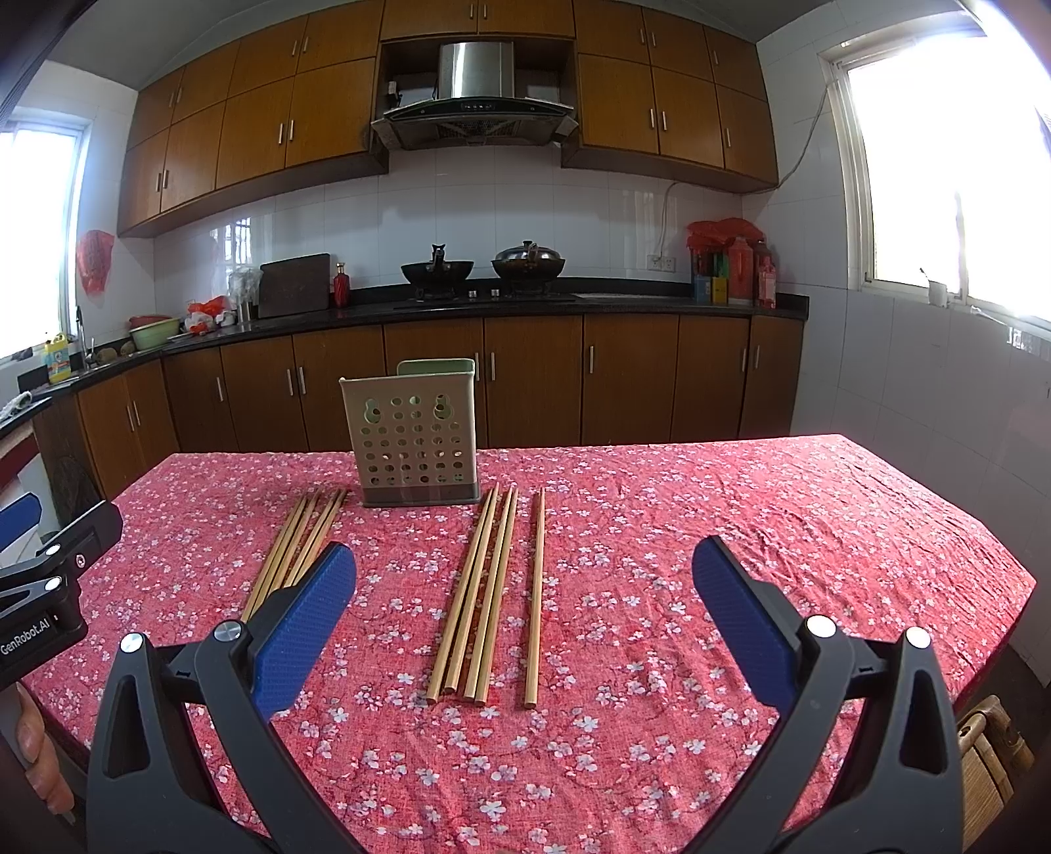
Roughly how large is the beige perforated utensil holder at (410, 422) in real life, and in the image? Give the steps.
Real span ~ 15.6 cm
Edge pixels: (406, 361), (412, 504)
Span in the image = sqrt((412 - 406)**2 + (504 - 361)**2) = 143 px
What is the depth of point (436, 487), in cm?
41.9
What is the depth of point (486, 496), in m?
0.446
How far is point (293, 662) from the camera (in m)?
0.068
